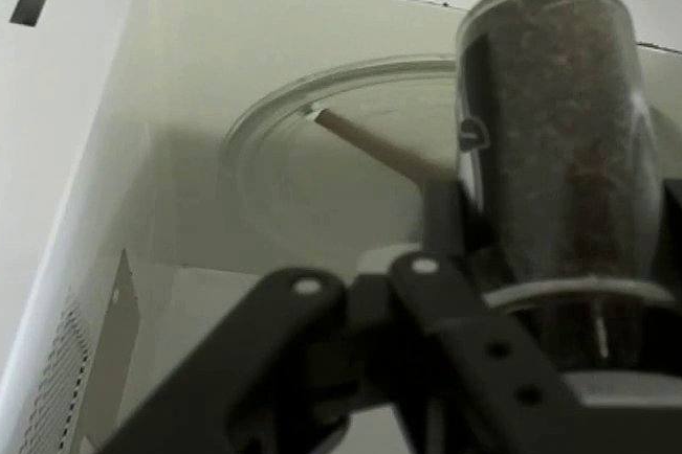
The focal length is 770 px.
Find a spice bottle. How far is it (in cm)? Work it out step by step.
Pixel: (558, 111)
Endpoints: (462, 186), (657, 166)
Apparent size = sqrt((657 - 462)^2 + (186 - 166)^2) = 196 px
Real size: about 3.9 cm
Distance from the camera = focal length * real size / apparent size = 770 * 3.9 / 196 = 15.3 cm
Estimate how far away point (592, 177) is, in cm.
14.7
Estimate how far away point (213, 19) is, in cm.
34.5
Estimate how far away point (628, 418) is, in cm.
9.2
